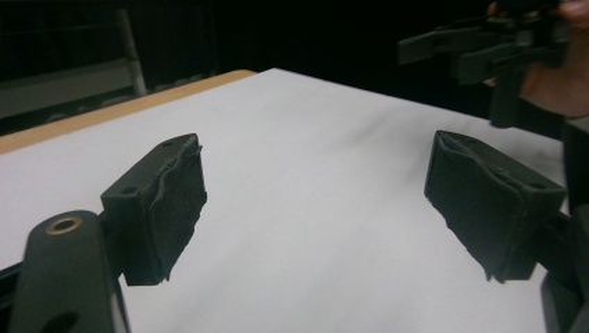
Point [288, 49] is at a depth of 1.095 m.
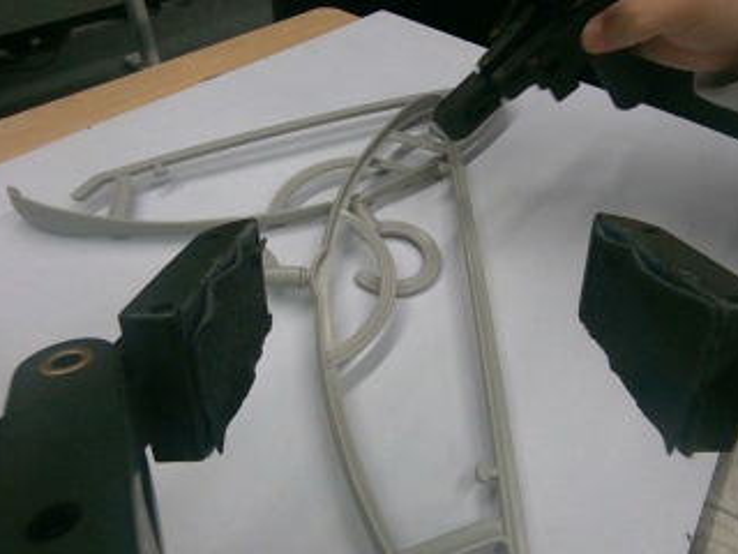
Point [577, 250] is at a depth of 0.355 m.
